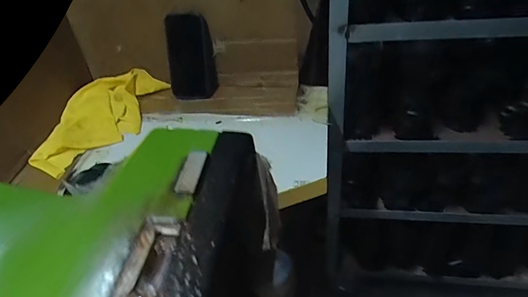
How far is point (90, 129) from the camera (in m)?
0.754
